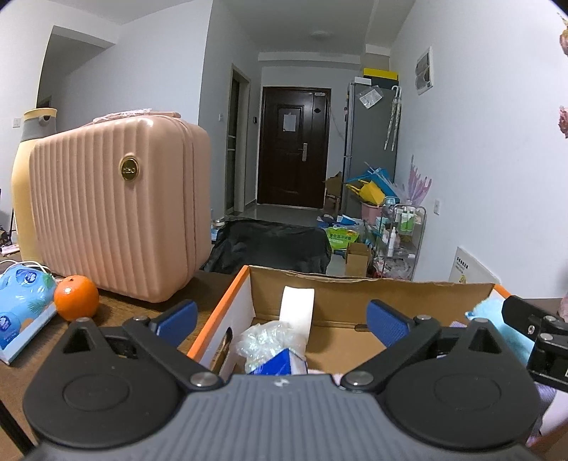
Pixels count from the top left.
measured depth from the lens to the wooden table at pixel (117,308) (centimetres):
29.9
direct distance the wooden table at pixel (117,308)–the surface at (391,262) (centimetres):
190.8
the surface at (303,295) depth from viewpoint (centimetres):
26.0
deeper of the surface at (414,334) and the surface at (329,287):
surface at (329,287)
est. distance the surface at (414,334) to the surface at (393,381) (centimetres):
3.3
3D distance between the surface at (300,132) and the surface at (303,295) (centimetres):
449.8
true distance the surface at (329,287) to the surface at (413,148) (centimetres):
219.5
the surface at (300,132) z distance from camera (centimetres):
434.3
